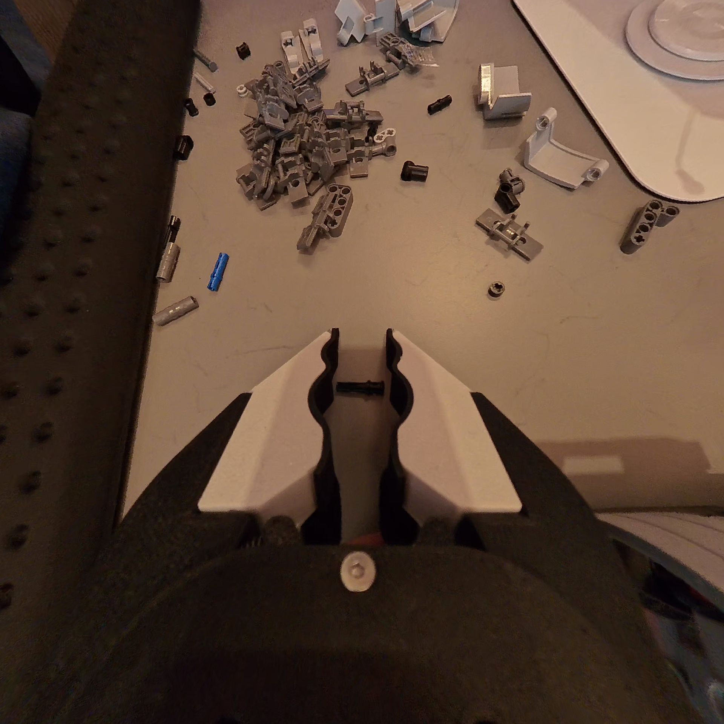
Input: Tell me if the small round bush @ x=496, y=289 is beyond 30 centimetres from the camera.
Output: no
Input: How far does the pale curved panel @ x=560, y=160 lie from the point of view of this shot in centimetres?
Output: About 18.1 centimetres.
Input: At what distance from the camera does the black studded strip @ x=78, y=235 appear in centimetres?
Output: 17.4 centimetres or so.
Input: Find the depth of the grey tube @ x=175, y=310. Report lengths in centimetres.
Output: Roughly 17.3 centimetres from the viewpoint.
